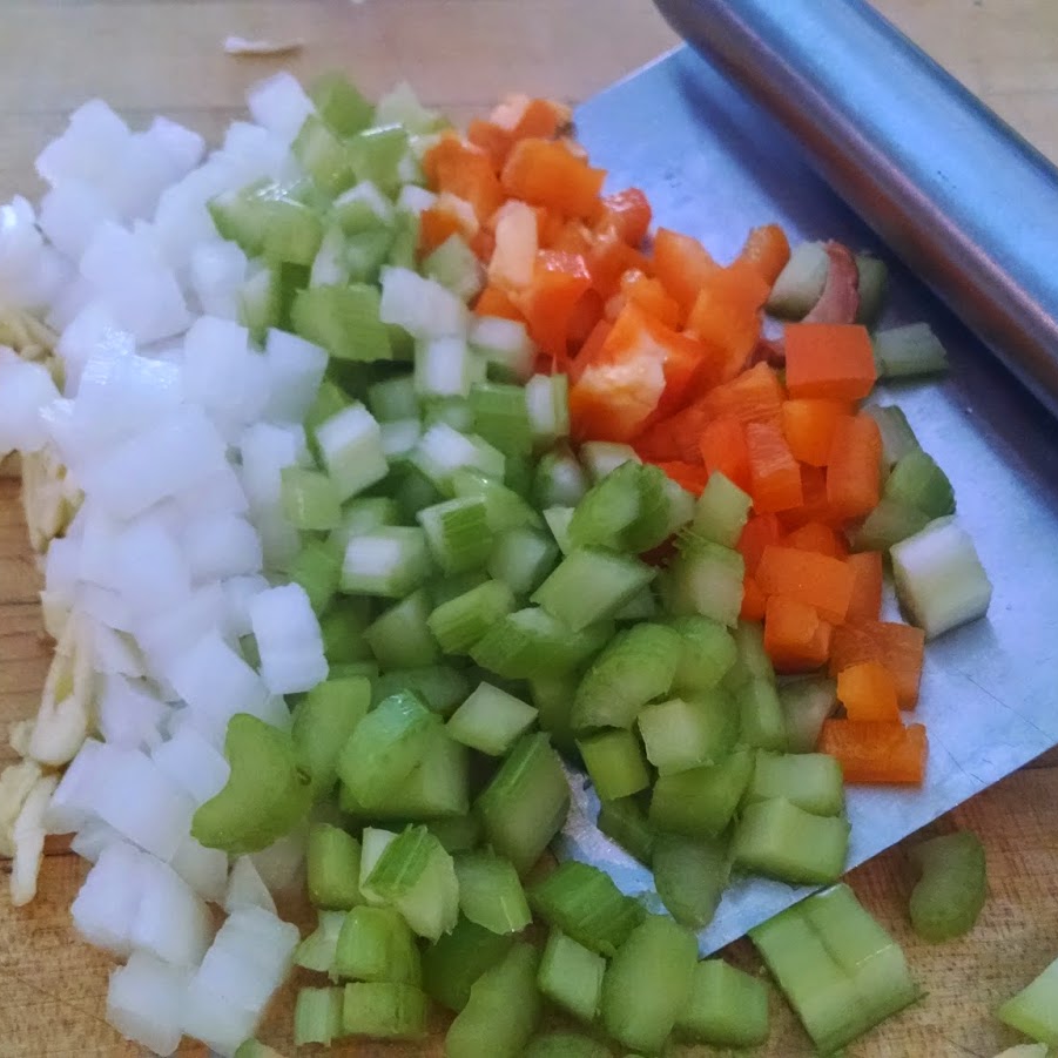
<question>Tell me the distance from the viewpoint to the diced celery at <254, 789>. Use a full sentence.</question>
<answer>The diced celery at <254, 789> lies at roughly 233 mm from the camera.</answer>
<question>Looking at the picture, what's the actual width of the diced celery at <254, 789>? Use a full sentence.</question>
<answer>Measured across, the diced celery at <254, 789> comes to 13 mm.</answer>
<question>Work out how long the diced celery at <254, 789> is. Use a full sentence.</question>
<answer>Physically, the diced celery at <254, 789> is about 19 mm in length.</answer>
